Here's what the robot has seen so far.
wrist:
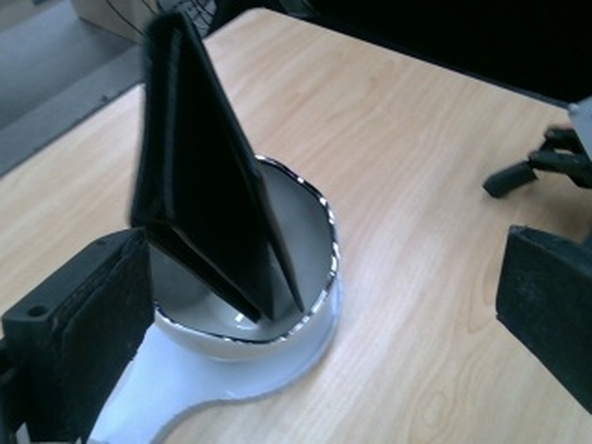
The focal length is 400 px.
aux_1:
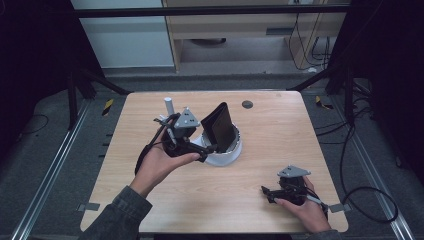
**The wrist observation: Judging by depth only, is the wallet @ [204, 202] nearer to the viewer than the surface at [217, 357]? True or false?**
True

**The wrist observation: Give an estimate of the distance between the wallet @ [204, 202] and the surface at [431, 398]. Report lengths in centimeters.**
The distance is about 21.5 cm.

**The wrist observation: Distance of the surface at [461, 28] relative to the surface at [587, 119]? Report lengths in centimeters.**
Just about 99.3 cm.

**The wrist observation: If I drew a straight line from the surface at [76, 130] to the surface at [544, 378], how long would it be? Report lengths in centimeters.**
I get 50.5 cm.

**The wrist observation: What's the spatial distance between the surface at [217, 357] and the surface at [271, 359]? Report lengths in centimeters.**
5.2 cm or so.

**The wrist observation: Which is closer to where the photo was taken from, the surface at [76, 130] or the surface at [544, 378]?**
The surface at [544, 378].

